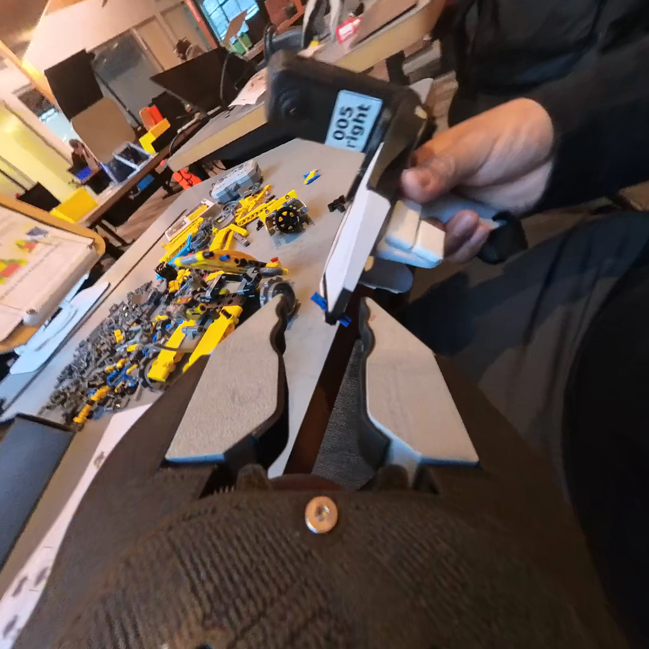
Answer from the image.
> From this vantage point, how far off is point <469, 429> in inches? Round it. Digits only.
3
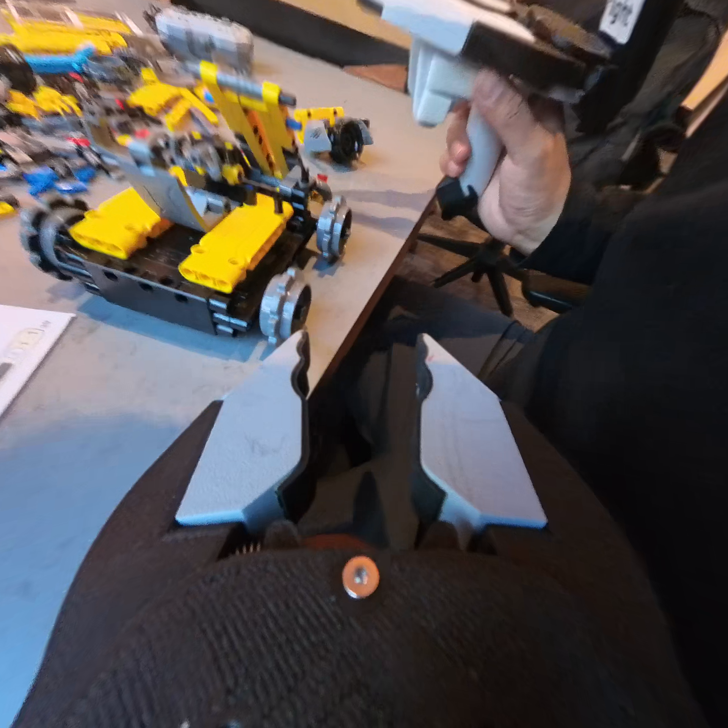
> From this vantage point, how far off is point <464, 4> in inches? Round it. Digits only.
7
